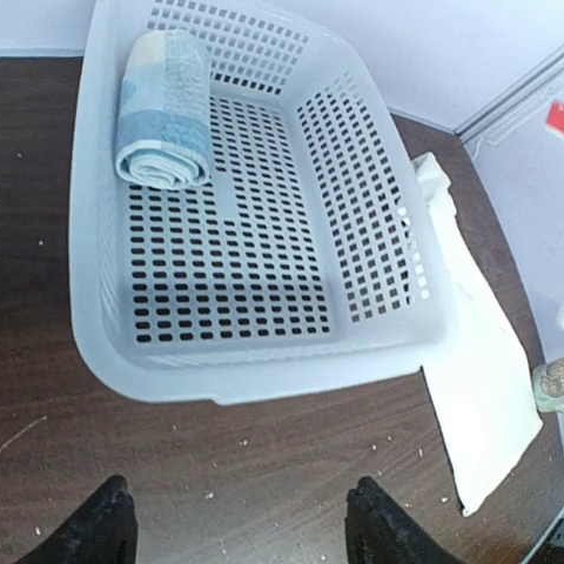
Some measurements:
State whether the fingertips appear to the right or left of the blue towel @ (165, 152) in the image.
A. left
B. right
Answer:
B
To bring the blue towel @ (165, 152) over to the white basket @ (290, 276), does the robot need to move it down or up in the image?
A. down
B. up
Answer:
A
Would the gripper's fingertips be past the white basket @ (290, 276) after a 10 centimeters push forward?
A. Yes
B. No
Answer:
B
right or left: where does the white basket @ (290, 276) have to go to get to the blue towel @ (165, 152)?
A. left
B. right
Answer:
A
